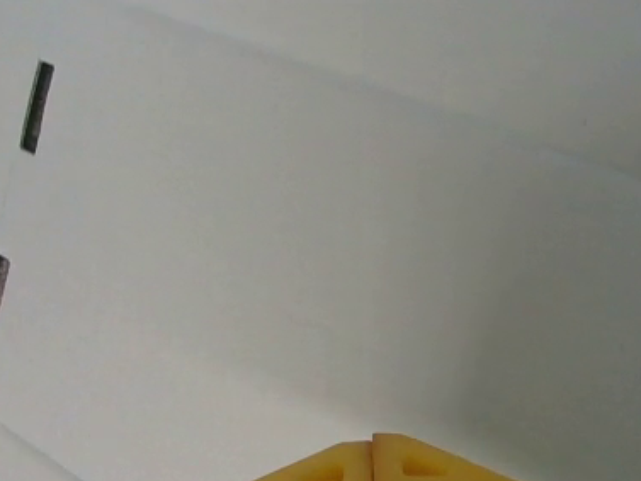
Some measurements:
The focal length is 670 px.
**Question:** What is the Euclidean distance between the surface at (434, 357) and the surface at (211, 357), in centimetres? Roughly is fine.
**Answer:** Just about 5 centimetres.

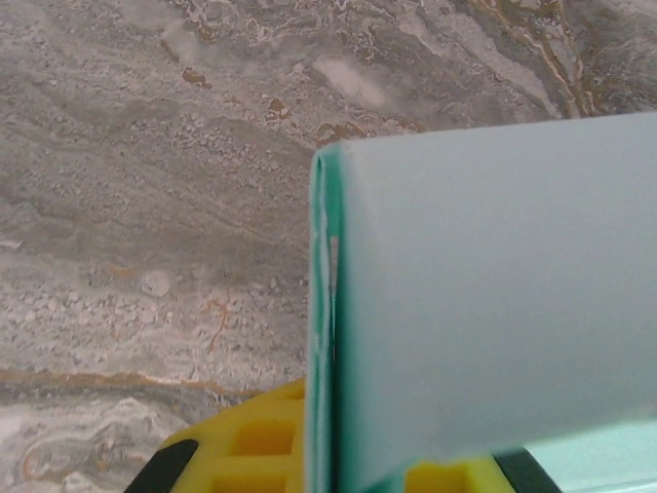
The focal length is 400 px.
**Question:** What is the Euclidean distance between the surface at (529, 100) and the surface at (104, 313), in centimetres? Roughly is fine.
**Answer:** Just about 20 centimetres.

